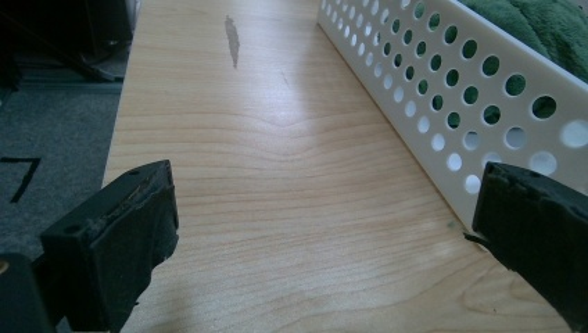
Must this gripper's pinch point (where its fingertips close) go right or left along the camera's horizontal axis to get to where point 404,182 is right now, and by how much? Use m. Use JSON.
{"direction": "right", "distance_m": 0.055}

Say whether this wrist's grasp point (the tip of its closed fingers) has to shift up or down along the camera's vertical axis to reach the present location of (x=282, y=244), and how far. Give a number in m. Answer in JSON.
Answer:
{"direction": "down", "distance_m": 0.033}

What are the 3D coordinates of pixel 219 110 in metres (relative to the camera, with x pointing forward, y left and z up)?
(0.185, 0.046, 0.035)

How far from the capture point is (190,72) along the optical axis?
0.675 feet

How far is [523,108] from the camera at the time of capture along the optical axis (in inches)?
5.17

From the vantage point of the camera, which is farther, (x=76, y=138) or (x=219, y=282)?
(x=76, y=138)

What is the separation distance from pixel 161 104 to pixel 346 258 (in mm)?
135

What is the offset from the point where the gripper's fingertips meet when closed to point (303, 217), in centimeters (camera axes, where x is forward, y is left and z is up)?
(3.5, 0.6, -2.2)

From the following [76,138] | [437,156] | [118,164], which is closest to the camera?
[118,164]

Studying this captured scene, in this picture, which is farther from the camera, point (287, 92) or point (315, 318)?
point (287, 92)

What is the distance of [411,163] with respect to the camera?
0.628 ft

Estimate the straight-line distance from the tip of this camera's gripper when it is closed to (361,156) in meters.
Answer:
0.081

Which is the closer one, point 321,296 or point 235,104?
point 321,296

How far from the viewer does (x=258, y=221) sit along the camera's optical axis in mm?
139

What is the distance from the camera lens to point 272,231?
0.451 ft

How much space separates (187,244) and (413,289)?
0.328 feet

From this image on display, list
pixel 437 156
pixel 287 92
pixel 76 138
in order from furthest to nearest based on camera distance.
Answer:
1. pixel 76 138
2. pixel 287 92
3. pixel 437 156

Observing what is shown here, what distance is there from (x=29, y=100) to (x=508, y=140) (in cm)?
151.7

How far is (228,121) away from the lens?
0.180 meters

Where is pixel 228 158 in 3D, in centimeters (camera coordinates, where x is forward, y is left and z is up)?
(16.0, 3.5, 0.4)

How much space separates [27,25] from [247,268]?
148.5 centimetres

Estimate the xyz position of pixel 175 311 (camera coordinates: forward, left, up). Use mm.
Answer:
(107, 43, -52)

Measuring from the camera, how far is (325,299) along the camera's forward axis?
4.79 inches

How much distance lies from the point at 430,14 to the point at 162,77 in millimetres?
170

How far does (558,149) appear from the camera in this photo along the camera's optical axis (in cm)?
12.0

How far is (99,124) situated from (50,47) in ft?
1.165

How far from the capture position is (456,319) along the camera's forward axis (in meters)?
0.127
